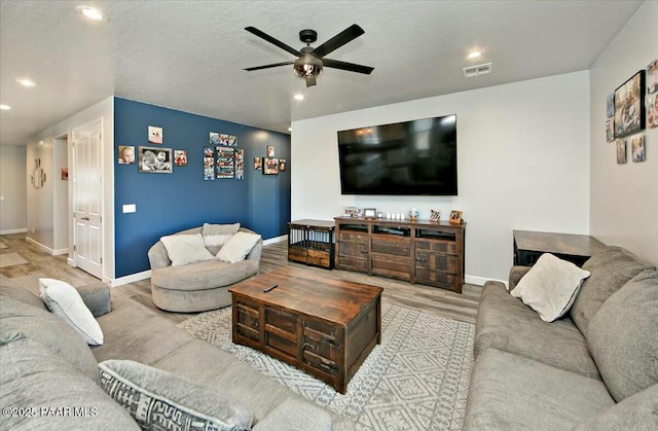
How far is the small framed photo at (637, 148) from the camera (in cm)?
219.1
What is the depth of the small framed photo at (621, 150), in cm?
249.0
